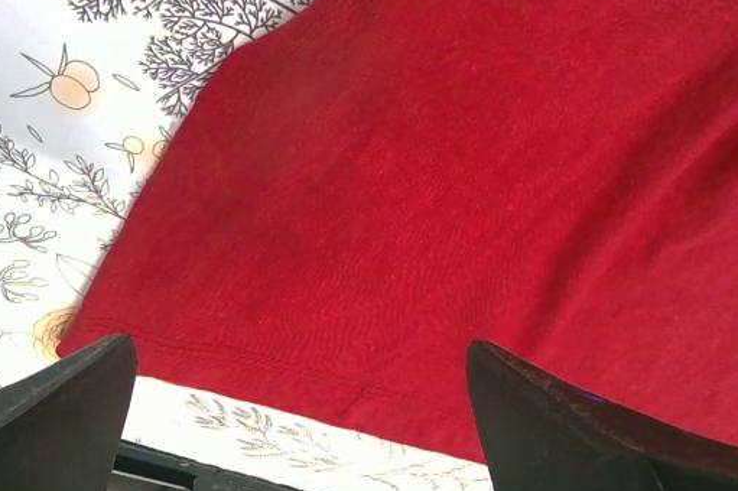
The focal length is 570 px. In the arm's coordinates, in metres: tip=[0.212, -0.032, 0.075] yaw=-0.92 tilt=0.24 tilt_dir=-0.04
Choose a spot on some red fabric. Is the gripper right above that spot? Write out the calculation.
Red fabric: pixel (506, 140)
Going straight down, the gripper lands at: (273, 223)
Gap right in the image ≈ 0.077 m
Gap up in the image ≈ 0.028 m
Image right, in the arm's axes = (cos(yaw), sin(yaw)) = (cos(-0.92), sin(-0.92)) = (0.606, -0.796)
Image up, in the arm's axes = (-sin(yaw), cos(yaw)) = (0.796, 0.606)
Move = gap right × image right + gap up × image up = 0.077 × (0.606, -0.796) + 0.028 × (0.796, 0.606) = (0.069, -0.044) m
Goal = tip + move = (0.212, -0.032) + (0.069, -0.044) = (0.281, -0.076) m
Length of the move = √(0.069² + (-0.044)²) = 0.082 m
Lined up (within 0.02 m)? 0.082 ≥ 0.02, so no
